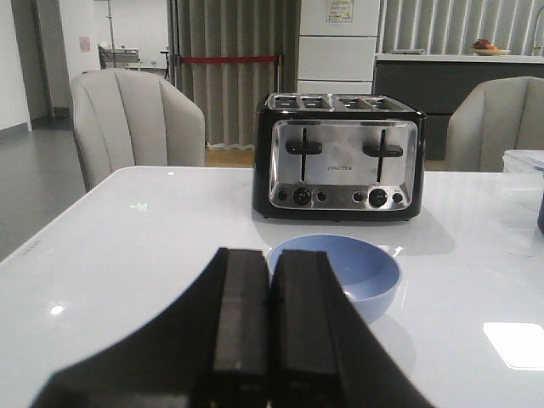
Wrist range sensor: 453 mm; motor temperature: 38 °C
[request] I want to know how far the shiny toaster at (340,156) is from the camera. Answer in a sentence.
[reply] The distance between the camera and the shiny toaster at (340,156) comes out to 61.8 cm.
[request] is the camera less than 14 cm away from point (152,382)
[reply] yes
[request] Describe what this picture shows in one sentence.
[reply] A dark gripper reaches over a white table with a blue bowl and a silver and black toaster on it, with beige chairs and a kitchen area behind.
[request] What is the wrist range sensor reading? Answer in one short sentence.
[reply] The wrist range sensor reads 453 mm.
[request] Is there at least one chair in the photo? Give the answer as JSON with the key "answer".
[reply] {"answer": "yes"}
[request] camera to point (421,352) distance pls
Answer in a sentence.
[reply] Measured from the camera, point (421,352) is 38.4 cm away.
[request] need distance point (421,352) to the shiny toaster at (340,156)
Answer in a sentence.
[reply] Going straight from point (421,352) to the shiny toaster at (340,156) covers 30.6 cm.
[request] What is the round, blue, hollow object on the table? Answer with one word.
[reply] Bowl
